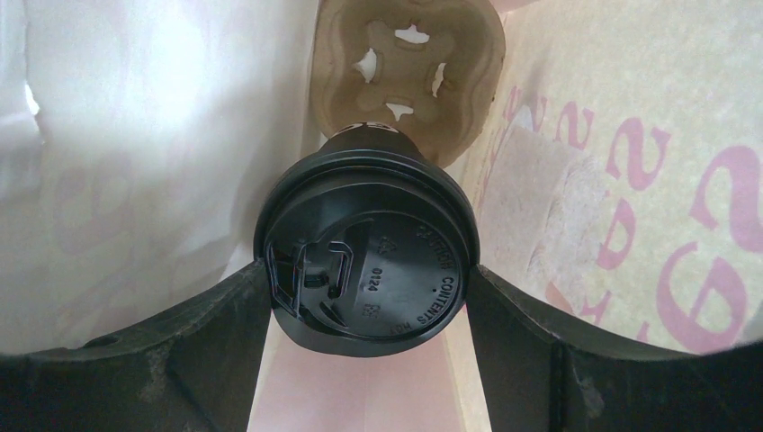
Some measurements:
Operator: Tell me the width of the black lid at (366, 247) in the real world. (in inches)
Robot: That'd be about 3.2 in.
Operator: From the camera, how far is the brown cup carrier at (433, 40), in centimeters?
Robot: Maybe 20.9 cm.
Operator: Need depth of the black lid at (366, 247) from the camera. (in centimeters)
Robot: 13.4 cm or so.
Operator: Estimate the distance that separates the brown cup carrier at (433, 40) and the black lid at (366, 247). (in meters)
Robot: Approximately 0.135 m.
